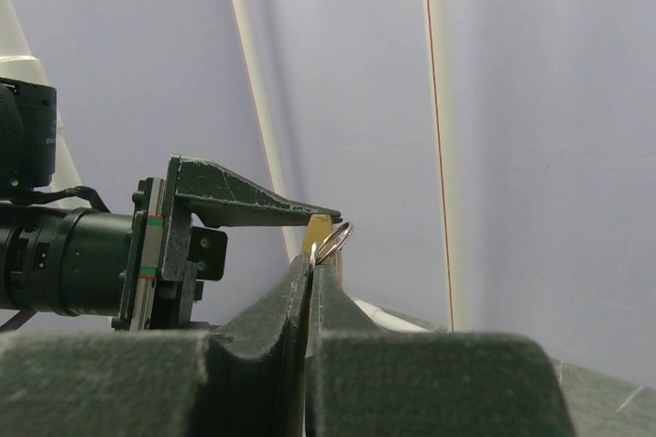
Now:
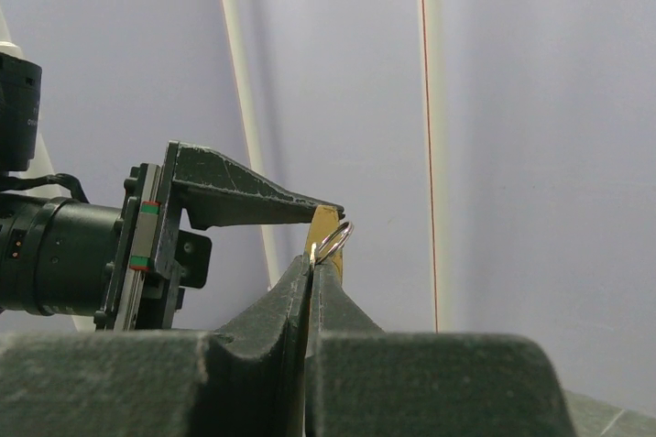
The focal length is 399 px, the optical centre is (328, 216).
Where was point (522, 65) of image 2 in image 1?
[531, 44]
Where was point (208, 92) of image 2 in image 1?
[221, 85]
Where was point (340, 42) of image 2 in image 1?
[347, 28]
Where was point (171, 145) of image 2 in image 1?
[173, 159]
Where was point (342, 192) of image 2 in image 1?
[355, 178]
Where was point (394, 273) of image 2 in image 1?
[409, 256]
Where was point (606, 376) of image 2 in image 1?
[623, 354]
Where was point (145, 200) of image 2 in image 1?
[151, 213]
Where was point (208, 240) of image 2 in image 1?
[224, 234]
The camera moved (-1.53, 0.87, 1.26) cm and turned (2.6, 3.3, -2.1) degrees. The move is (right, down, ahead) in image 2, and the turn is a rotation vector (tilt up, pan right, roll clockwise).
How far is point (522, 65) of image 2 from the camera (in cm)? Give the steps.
Match in image 1: (531, 44)
Lens distortion: small
With the camera's turn undone = (531, 44) rotated by (-2.6, -3.3, 2.1) degrees = (505, 76)
Shift in x = 505 - 522 = -17 px
Pixels from centre = 505 - 328 = 177 px
Depth = (focal length * move right - pixels from centre * move ahead) / shift = (399 * (-1.53) - 177 * 1.26) / (-17) = (-610.47 - 223.02) / (-17) = -833.49 / (-17) = 49.0 cm
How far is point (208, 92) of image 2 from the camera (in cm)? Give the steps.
Match in image 1: (221, 85)
Lens distortion: small
With the camera's turn undone = (221, 85) rotated by (-2.6, -3.3, 2.1) degrees = (202, 99)
Shift in y = 99 - 92 = 7 px, too small to triangulate
Estimated depth ~ 70.7 cm
